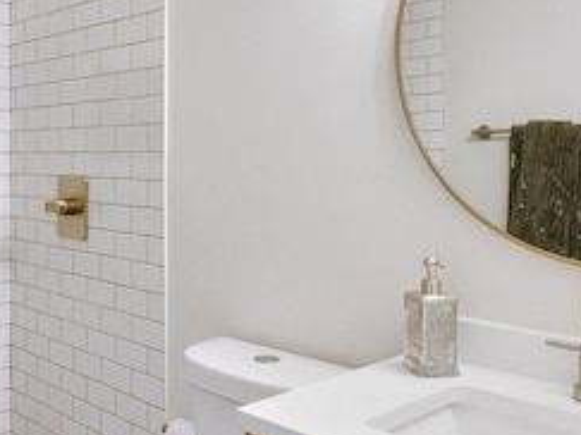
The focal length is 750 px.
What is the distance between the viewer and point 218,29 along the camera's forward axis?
1.90 meters

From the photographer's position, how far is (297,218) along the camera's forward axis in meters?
1.75

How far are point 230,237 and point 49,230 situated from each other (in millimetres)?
874

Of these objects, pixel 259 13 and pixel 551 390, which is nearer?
pixel 551 390

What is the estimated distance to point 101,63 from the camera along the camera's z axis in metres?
2.23

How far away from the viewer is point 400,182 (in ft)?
5.12

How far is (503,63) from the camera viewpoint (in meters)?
1.41

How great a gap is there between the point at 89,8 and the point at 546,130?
1.49 m

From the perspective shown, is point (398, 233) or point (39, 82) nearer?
point (398, 233)

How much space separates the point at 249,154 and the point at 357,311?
48 centimetres

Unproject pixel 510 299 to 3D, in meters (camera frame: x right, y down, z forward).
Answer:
(0.39, 0.15, 1.40)

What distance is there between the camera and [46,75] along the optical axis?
2.45m

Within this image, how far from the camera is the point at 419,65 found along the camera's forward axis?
1.51 m

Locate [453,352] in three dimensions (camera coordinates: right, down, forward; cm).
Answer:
(28, 24, 138)

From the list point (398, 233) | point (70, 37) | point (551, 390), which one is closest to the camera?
point (551, 390)

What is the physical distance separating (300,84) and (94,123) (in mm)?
824

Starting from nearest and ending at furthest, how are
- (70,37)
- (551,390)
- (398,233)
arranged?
(551,390) < (398,233) < (70,37)

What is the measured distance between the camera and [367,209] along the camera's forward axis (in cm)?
162

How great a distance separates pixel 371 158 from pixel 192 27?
2.24 ft

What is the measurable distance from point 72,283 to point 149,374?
464mm

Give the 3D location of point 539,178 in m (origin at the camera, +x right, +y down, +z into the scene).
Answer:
(0.42, -0.07, 1.36)

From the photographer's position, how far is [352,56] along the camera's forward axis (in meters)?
1.63

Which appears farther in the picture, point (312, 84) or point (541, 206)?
point (312, 84)
